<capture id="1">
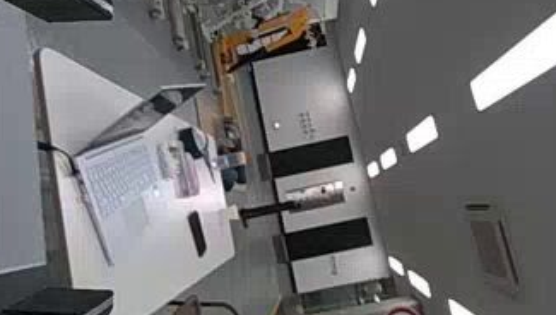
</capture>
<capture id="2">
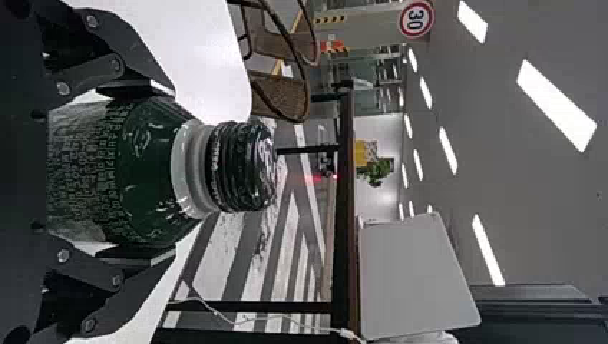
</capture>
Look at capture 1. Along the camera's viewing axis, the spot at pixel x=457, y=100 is 3.56 m out.
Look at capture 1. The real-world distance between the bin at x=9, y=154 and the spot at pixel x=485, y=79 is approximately 3.32 m.
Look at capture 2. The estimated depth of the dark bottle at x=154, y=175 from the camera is 0.11 m.
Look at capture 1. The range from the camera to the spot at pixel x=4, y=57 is 0.39 m.
